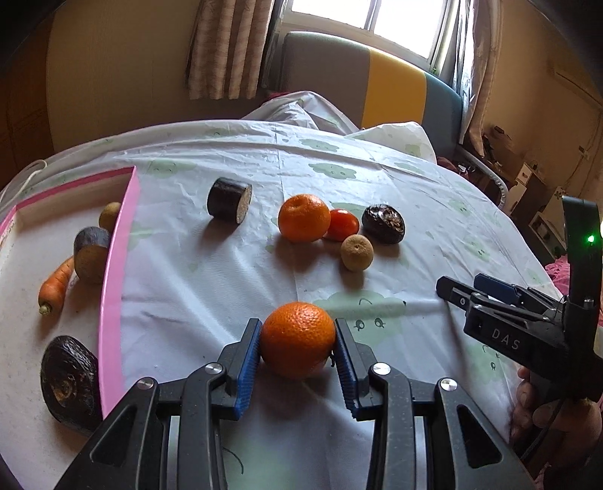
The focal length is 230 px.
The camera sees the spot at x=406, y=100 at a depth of 86.5 cm.
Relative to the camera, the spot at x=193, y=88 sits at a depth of 71.8 cm.
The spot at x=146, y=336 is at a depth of 10.7 cm.
